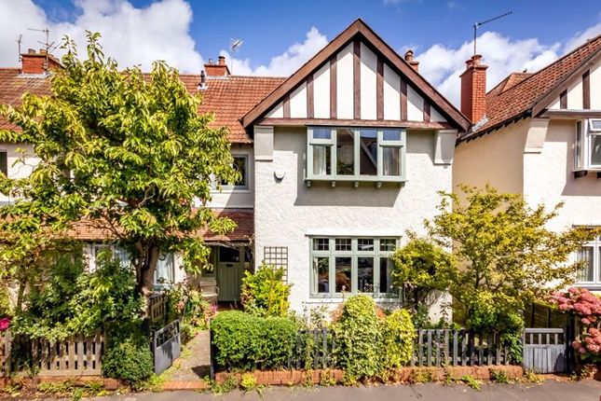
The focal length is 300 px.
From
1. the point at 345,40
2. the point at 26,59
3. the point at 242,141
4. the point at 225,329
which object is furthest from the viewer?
the point at 26,59

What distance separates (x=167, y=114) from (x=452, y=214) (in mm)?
7318

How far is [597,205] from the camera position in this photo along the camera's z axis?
10.2m

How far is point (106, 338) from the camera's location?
695 centimetres

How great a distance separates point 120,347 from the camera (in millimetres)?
6770

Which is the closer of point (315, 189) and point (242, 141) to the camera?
point (315, 189)

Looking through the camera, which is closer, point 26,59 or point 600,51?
point 600,51

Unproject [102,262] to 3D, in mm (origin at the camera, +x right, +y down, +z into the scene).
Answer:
(-4936, 1548, 7535)

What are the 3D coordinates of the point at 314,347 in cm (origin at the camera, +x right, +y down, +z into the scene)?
(33, 345, 709)

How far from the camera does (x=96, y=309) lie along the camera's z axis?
6.79 metres

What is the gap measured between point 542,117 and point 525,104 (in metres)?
0.89

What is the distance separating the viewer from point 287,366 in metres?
7.11

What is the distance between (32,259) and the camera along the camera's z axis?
779 centimetres

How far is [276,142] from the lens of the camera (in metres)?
10.0

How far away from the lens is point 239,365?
691cm

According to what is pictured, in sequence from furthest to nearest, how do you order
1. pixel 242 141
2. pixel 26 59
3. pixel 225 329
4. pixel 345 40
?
pixel 26 59, pixel 242 141, pixel 345 40, pixel 225 329

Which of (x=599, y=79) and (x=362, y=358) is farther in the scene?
(x=599, y=79)

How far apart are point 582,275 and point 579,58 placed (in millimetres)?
7612

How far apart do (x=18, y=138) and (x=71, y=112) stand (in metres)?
1.63

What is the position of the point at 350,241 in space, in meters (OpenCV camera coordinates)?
(1.68, 1.38, 10.07)

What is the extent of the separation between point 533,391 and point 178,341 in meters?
8.70

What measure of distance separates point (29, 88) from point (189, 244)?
14025mm

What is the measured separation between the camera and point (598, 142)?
10.1 metres
